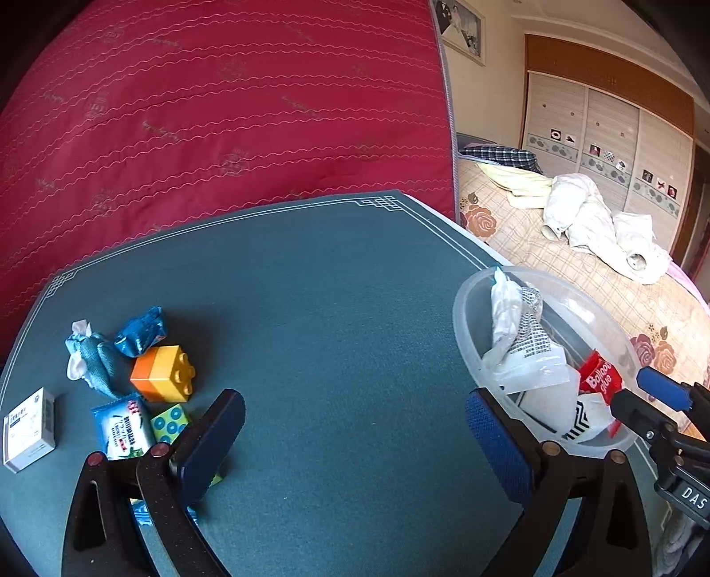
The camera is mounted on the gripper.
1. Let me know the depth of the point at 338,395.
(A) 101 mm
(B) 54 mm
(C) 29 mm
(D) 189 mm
(D)
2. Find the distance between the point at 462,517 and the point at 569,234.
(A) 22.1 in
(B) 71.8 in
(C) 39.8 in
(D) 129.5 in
(C)
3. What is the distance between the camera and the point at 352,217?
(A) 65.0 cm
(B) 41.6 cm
(B)
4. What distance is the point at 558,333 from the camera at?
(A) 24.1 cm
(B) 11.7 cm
(A)
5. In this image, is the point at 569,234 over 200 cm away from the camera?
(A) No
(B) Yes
(A)
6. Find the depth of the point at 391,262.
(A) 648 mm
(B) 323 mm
(B)
